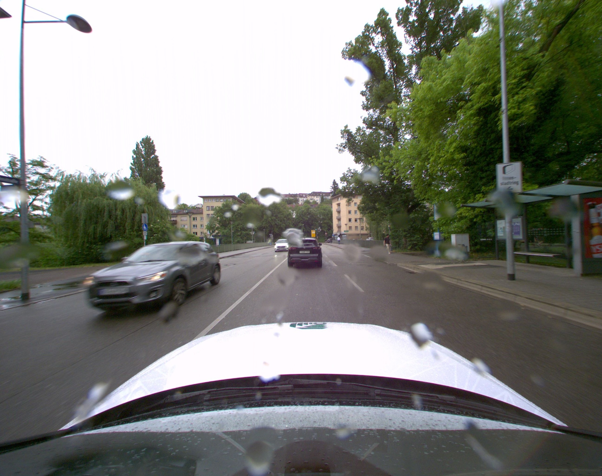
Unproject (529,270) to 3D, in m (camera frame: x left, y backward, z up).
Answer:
(-7.62, -7.65, -1.14)

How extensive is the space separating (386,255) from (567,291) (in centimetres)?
1265

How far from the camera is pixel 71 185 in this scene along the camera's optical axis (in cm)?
1799

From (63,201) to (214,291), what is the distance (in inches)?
834

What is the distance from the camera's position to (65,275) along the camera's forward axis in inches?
503

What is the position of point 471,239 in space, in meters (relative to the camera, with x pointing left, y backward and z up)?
(-9.38, -12.70, -0.13)

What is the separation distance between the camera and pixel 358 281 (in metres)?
7.95

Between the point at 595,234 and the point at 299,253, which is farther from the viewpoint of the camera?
the point at 299,253

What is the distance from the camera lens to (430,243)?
2196 cm

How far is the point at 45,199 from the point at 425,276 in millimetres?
28352

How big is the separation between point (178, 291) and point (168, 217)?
20.5 metres

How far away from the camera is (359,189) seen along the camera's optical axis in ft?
76.9

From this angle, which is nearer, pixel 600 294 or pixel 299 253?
pixel 600 294

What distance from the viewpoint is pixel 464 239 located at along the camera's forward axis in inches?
475

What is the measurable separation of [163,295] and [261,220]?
246 ft

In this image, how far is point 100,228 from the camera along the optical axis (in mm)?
18891

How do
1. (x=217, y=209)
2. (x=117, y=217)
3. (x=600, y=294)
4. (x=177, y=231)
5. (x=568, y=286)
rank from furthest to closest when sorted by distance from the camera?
1. (x=217, y=209)
2. (x=177, y=231)
3. (x=117, y=217)
4. (x=568, y=286)
5. (x=600, y=294)

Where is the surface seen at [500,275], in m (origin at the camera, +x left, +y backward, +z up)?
(-6.11, -7.07, -1.21)

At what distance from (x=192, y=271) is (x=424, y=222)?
21.8 meters

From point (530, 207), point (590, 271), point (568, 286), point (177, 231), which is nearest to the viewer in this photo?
point (568, 286)

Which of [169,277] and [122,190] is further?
[122,190]

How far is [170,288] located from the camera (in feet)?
17.7

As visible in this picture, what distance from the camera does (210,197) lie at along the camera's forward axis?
79904mm
